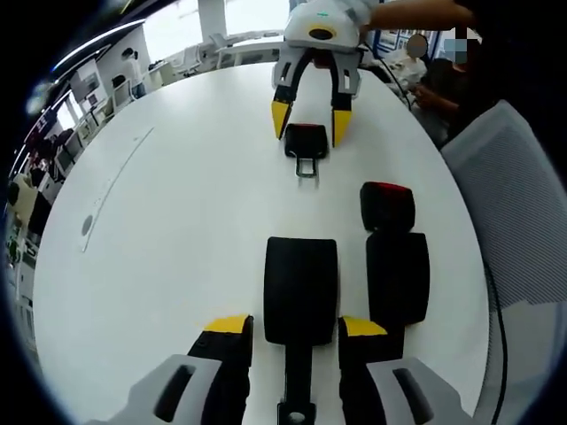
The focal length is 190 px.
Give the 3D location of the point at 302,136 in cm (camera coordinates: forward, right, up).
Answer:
(20.4, 1.3, 10.5)

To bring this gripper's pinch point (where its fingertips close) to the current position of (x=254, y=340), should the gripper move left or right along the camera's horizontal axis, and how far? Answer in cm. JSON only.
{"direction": "left", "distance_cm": 3.3}

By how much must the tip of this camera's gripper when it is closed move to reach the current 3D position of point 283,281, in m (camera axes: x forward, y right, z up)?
(0.008, -0.009, 0.021)

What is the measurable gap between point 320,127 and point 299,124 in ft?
0.090

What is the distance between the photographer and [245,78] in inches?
14.29

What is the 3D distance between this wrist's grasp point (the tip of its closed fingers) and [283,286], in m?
0.021

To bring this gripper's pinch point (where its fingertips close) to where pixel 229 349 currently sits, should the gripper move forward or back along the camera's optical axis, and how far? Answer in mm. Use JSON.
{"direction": "back", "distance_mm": 47}

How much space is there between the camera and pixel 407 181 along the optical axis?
202 millimetres

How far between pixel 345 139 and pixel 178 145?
0.827 feet

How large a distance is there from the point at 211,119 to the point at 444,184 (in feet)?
1.280

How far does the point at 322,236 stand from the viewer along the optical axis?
0.556 feet

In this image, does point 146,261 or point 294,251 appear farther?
point 146,261

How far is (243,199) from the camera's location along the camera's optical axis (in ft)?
0.614

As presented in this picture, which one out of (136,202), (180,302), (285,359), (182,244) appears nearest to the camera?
(285,359)

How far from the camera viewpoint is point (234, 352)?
68 mm

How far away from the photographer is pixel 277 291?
4.75 inches

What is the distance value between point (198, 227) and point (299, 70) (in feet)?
0.720

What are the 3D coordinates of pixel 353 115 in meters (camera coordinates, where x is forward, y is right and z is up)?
(0.266, 0.105, 0.187)

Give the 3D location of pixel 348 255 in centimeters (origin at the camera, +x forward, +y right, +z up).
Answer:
(16.2, 5.2, -2.7)

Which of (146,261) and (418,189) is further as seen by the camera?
(418,189)

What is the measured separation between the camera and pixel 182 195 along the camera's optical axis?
0.627 ft

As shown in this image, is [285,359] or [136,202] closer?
[285,359]

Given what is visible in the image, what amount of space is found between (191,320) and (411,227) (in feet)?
0.713

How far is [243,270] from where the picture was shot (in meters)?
0.155

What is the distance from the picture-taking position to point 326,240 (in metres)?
0.136

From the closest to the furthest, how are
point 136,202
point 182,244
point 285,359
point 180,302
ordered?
point 285,359
point 180,302
point 182,244
point 136,202

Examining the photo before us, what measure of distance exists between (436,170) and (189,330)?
372 mm
